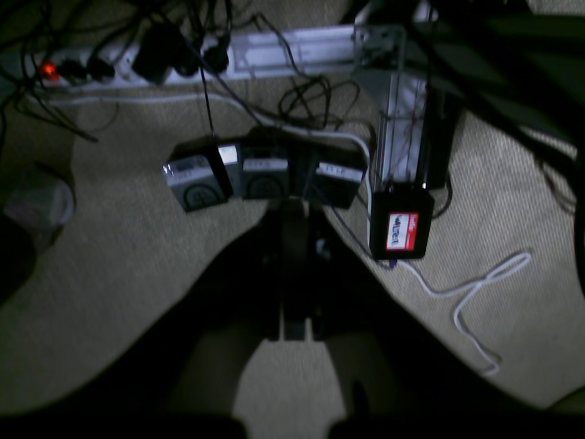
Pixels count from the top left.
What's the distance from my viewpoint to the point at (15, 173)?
approximately 60.0 cm
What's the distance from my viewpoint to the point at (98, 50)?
approximately 44.2 cm
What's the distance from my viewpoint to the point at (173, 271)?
approximately 69.5 cm
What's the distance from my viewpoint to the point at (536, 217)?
approximately 60.6 cm
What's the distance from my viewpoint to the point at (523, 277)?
approximately 67.3 cm
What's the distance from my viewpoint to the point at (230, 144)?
approximately 55.9 cm
